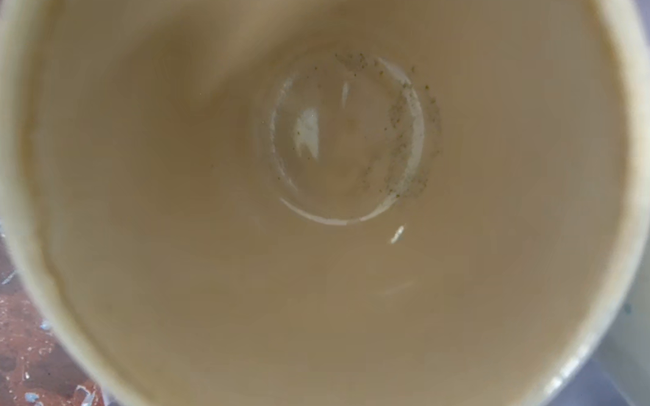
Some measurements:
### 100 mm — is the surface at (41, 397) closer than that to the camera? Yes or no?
no

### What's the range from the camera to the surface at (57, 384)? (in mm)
185 mm

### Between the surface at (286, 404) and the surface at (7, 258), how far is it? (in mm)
154 mm

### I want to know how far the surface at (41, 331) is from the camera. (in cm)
18 cm

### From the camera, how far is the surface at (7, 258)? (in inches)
7 in

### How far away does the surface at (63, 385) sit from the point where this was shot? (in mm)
185 mm

